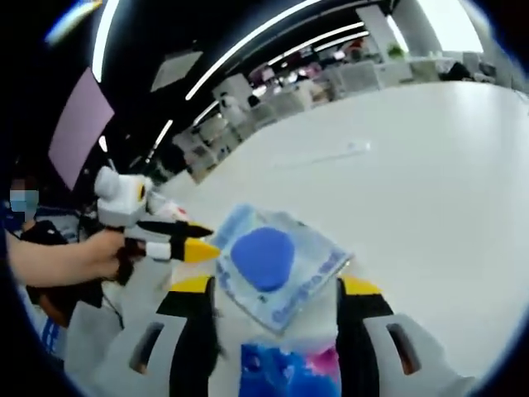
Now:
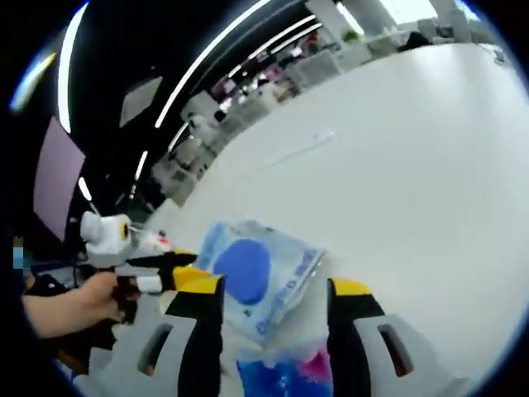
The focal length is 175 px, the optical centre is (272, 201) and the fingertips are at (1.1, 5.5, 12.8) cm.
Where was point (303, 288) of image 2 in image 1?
[328, 285]
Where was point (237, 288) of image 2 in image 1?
[255, 274]
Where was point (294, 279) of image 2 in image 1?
[319, 275]
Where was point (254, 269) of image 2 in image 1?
[277, 258]
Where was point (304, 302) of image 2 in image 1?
[323, 298]
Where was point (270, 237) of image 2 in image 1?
[299, 231]
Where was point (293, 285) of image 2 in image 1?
[317, 280]
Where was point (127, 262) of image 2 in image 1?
[137, 224]
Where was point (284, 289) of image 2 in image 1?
[309, 282]
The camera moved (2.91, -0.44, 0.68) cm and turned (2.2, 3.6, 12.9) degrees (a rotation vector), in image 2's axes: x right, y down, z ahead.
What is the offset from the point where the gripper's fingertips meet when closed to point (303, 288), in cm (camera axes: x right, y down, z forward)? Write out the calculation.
Same point in image 1: (328, 285)
Lens distortion: too large to triangulate
Estimated depth: about 13.4 cm
Right of the camera: about 2.6 cm
Down from the camera: about 7.4 cm
Offset = (right, down, depth) - fingertips = (2.6, 7.4, 13.4) - (1.1, 5.5, 12.8) = (1.5, 1.9, 0.6) cm
Is that point where the fingertips would close? no
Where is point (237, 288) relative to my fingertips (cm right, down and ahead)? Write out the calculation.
Same point in image 1: (255, 274)
Lens distortion: too large to triangulate
Estimated depth: about 18.2 cm
Right of the camera: about -4.1 cm
Down from the camera: about 10.0 cm
Offset = (right, down, depth) - fingertips = (-4.1, 10.0, 18.2) - (1.1, 5.5, 12.8) = (-5.2, 4.5, 5.4) cm
Is that point where the fingertips would close? no
